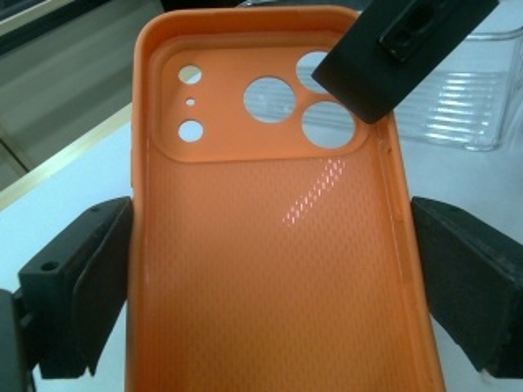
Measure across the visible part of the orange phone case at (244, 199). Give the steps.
Real size ≈ 6.8 cm
Edges: (134, 199), (407, 199)
Size in the image = 407 − 134 = 273 px
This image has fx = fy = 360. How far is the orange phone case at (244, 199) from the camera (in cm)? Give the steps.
Distance from the camera = focal length × real size / size in the image = 360 × 6.8 / 273 = 9.0 cm
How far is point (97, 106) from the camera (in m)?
1.507
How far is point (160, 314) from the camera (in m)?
0.086
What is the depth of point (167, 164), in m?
0.096
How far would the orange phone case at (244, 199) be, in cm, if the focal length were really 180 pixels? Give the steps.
Distance from the camera = focal length × real size / size in the image = 180 × 6.8 / 273 = 4.5 cm
